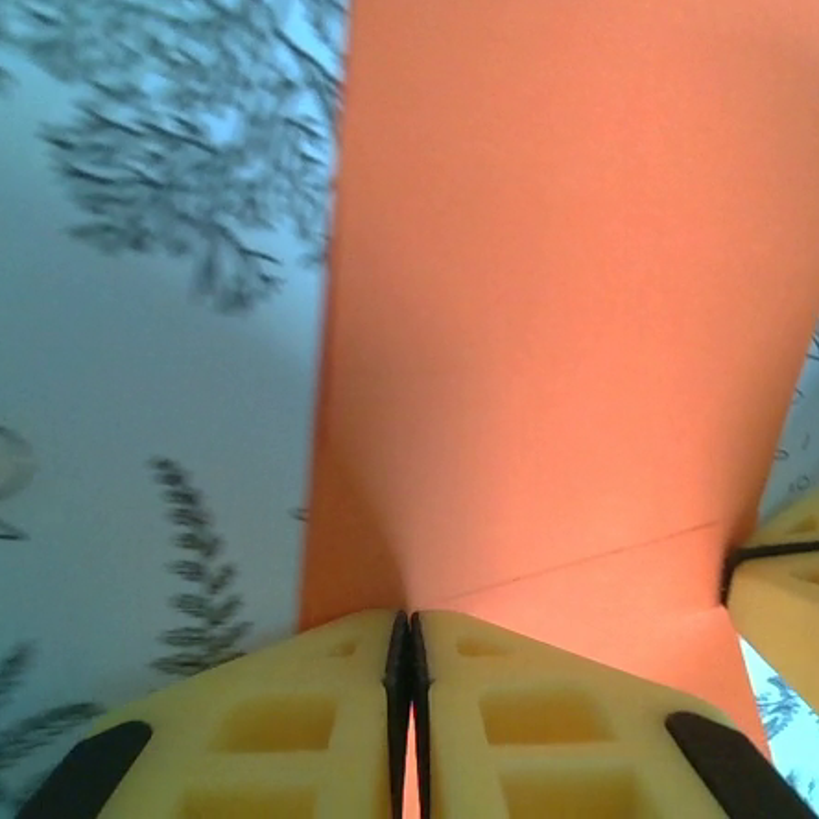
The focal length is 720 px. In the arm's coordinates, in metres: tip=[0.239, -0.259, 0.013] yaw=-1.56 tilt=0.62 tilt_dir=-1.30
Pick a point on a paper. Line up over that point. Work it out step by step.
Paper: pixel (591, 266)
Where the gripper would land: (402, 635)
Offset right in the image: about 0.029 m
Offset up in the image: about 0.046 m
Image right, in the arm's axes = (cos(yaw), sin(yaw)) = (cos(-1.56), sin(-1.56)) = (0.011, -1.000)
Image up, in the arm's axes = (-sin(yaw), cos(yaw)) = (1.000, 0.011)
Move = offset right * image right + offset up * image up = 0.029 * (0.011, -1.000) + 0.046 * (1.000, 0.011) = (0.046, -0.028) m
New position = tip + move = (0.239, -0.259) + (0.046, -0.028) = (0.285, -0.287) m
Length of the move = sqrt(0.046^2 + (-0.028)^2) = 0.054 m
Lined up to begin with (within 0.02 m)? 0.054 >= 0.02, so no
